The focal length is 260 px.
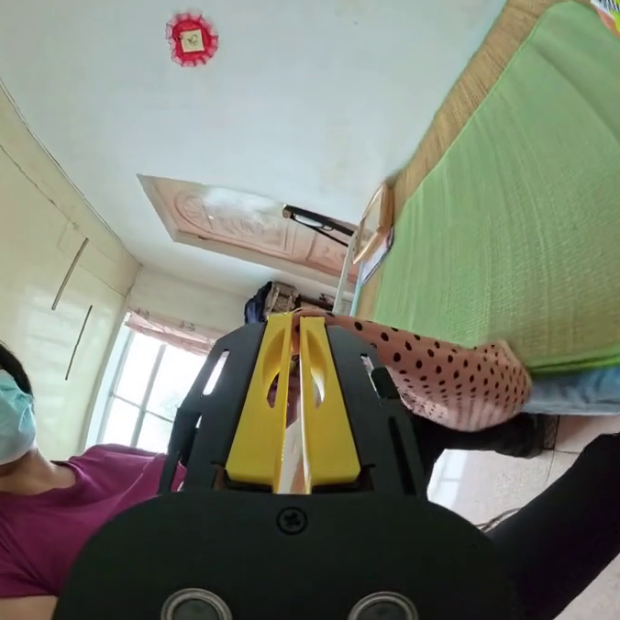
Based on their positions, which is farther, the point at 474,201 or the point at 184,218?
the point at 184,218

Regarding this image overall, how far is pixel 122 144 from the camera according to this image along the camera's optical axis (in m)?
1.331

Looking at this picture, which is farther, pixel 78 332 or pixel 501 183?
pixel 78 332

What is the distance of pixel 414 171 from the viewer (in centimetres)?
105.3

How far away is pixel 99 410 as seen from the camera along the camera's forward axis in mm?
3110

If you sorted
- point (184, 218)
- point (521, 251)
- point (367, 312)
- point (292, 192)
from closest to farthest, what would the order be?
point (521, 251)
point (367, 312)
point (292, 192)
point (184, 218)

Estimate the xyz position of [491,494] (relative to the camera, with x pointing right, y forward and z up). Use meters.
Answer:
(0.739, 0.710, -0.715)

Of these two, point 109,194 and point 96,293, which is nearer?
point 109,194

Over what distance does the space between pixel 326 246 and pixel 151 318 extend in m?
2.843

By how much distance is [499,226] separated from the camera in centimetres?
46.7

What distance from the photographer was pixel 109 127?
116.1 cm

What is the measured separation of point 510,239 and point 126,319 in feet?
14.536

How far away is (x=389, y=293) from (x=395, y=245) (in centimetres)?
24.0

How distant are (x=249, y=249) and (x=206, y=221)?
566 millimetres

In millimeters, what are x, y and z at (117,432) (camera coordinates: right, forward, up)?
(-3197, 3238, -2017)

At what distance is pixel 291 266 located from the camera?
2.785 m

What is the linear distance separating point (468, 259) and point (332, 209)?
127.0cm

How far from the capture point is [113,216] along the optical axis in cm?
233.6

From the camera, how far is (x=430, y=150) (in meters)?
0.899

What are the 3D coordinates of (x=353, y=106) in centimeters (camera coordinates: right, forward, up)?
(20.9, 95.8, 92.1)

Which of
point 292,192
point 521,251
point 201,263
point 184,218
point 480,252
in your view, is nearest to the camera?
point 521,251

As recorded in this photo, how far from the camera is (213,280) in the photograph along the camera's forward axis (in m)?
3.532

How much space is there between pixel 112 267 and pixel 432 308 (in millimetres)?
3871
